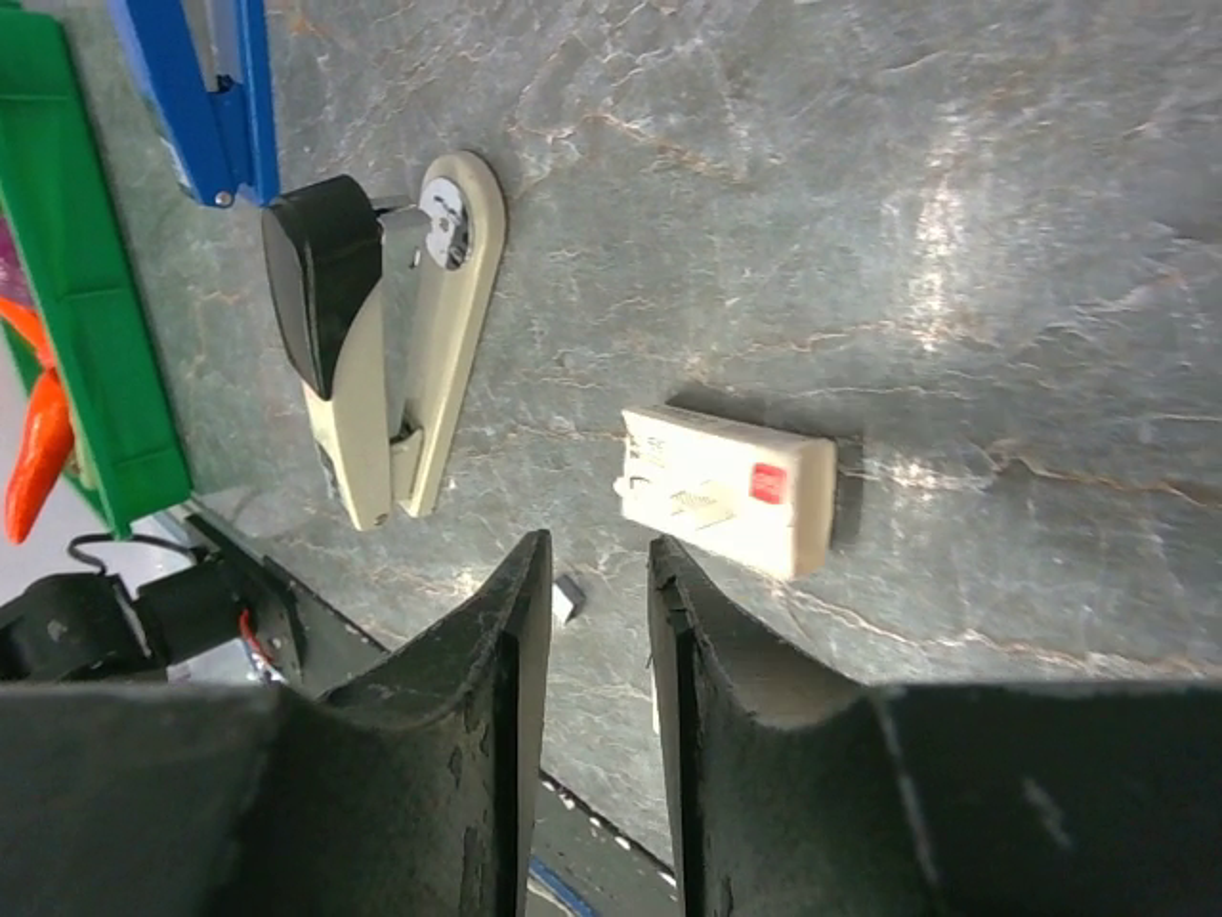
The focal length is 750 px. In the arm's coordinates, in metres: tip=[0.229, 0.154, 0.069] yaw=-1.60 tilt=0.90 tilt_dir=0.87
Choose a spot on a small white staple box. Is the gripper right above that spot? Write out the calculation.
Small white staple box: at (745, 491)
Spot straight below the gripper: (724, 487)
Gap right in the picture ≈ 0.006 m
Gap up in the picture ≈ 0.000 m
Picture right, in the arm's axes = (cos(yaw), sin(yaw)) = (cos(-1.60), sin(-1.60)) = (-0.029, -1.000)
Picture up, in the arm's axes = (-sin(yaw), cos(yaw)) = (1.000, -0.029)
Move = gap right × picture right + gap up × picture up = 0.006 × (-0.029, -1.000) + 0.000 × (1.000, -0.029) = (0.000, -0.006) m
Goal = tip + move = (0.229, 0.154) + (0.000, -0.006) = (0.229, 0.148) m
Distance to move = √(0.000² + (-0.006)²) = 0.006 m
Lined up (within 0.02 m)? 0.006 < 0.02, so yes
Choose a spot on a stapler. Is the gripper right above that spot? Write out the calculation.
Stapler: at (325, 230)
Spot straight below the gripper: (724, 487)
Gap right in the picture ≈ -0.103 m
Gap up in the picture ≈ 0.056 m
Picture right, in the arm's axes = (cos(yaw), sin(yaw)) = (cos(-1.60), sin(-1.60)) = (-0.029, -1.000)
Picture up, in the arm's axes = (-sin(yaw), cos(yaw)) = (1.000, -0.029)
Move = gap right × picture right + gap up × picture up = -0.103 × (-0.029, -1.000) + 0.056 × (1.000, -0.029) = (0.059, 0.101) m
Goal = tip + move = (0.229, 0.154) + (0.059, 0.101) = (0.288, 0.255) m
Distance to move = √(0.059² + 0.101²) = 0.117 m
Lined up (within 0.02 m)? 0.117 ≥ 0.02, so no
